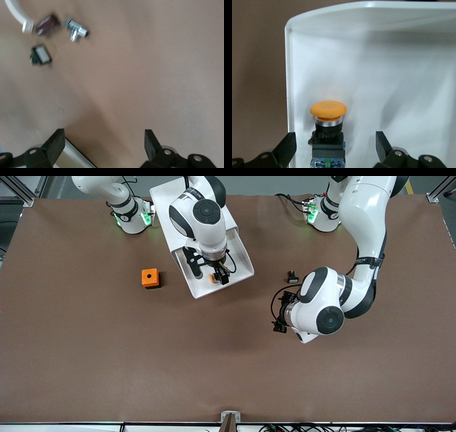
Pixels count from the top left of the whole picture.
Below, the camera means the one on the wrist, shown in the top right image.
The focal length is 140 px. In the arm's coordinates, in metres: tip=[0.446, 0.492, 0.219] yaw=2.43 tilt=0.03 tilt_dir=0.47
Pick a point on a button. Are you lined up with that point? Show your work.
Button: at (328, 131)
Going straight down, the gripper lands at: (336, 132)
Error right in the picture ≈ -0.010 m
Error up in the picture ≈ 0.002 m
Picture right, in the arm's axes = (cos(yaw), sin(yaw)) = (cos(2.43), sin(2.43)) = (-0.757, 0.653)
Picture up, in the arm's axes = (-sin(yaw), cos(yaw)) = (-0.653, -0.757)
Move = error right × picture right + error up × picture up = -0.010 × (-0.757, 0.653) + 0.002 × (-0.653, -0.757) = (0.006, -0.008) m
Target = tip + move = (0.446, 0.492) + (0.006, -0.008) = (0.452, 0.484) m
Length of the move = √(0.006² + (-0.008)²) = 0.010 m
Lined up (within 0.02 m)? 0.010 < 0.02, so yes
